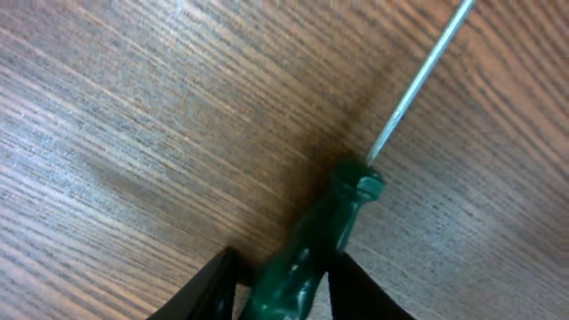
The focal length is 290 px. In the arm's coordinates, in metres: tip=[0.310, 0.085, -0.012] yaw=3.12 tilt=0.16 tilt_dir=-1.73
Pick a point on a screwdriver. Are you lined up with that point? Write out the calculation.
Screwdriver: pixel (316, 240)
Spot straight below the gripper: (282, 263)
Gap right in the image ≈ 0.010 m
Gap up in the image ≈ 0.013 m
Image right, in the arm's axes = (cos(yaw), sin(yaw)) = (cos(3.12), sin(3.12)) = (-1.000, 0.022)
Image up, in the arm's axes = (-sin(yaw), cos(yaw)) = (-0.022, -1.000)
Move = gap right × image right + gap up × image up = 0.010 × (-1.000, 0.022) + 0.013 × (-0.022, -1.000) = (-0.010, -0.013) m
Goal = tip + move = (0.310, 0.085) + (-0.010, -0.013) = (0.300, 0.072) m
Distance to move = √((-0.010)² + (-0.013)²) = 0.016 m
Lined up (within 0.02 m)? 0.016 < 0.02, so yes
